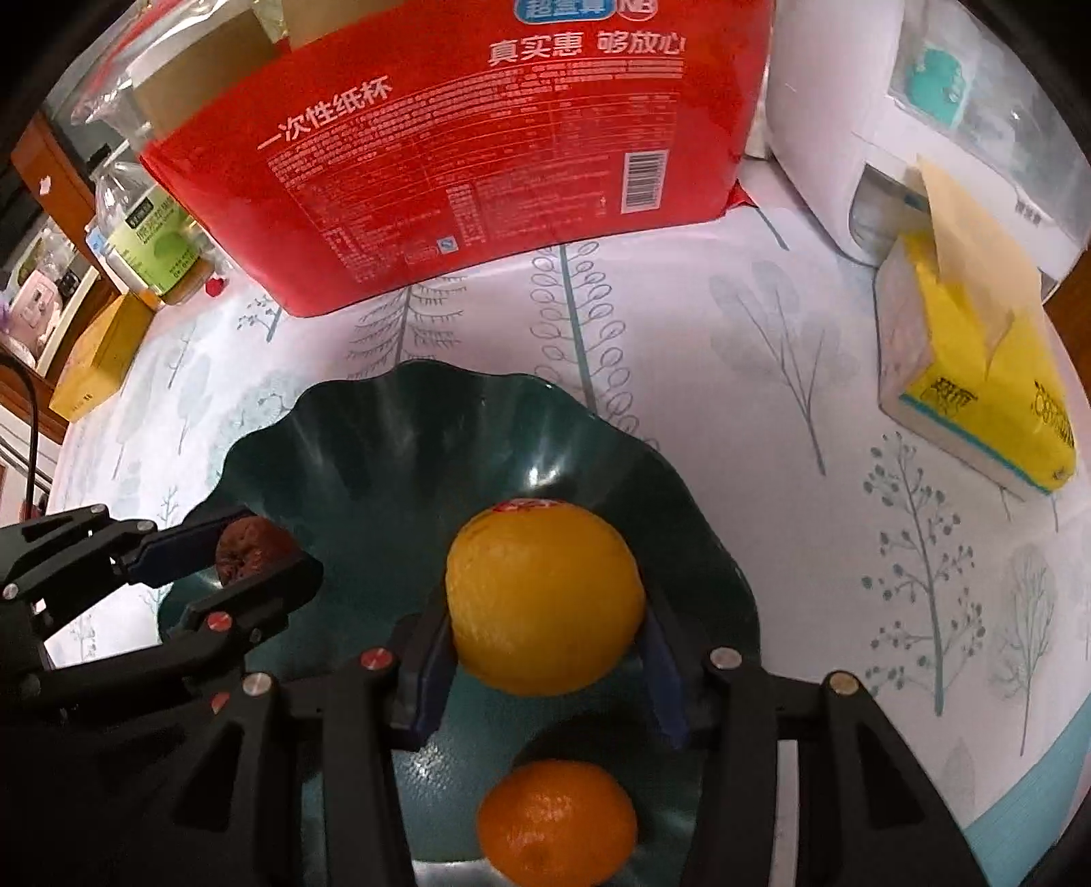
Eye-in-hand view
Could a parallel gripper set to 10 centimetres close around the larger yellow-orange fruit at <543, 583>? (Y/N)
Y.
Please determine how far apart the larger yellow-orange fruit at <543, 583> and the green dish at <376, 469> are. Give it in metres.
Close to 0.091 metres.
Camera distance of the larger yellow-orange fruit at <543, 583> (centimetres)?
Around 8.9 centimetres.
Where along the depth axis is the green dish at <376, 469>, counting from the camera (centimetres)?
The camera is 14.9 centimetres from the green dish at <376, 469>.
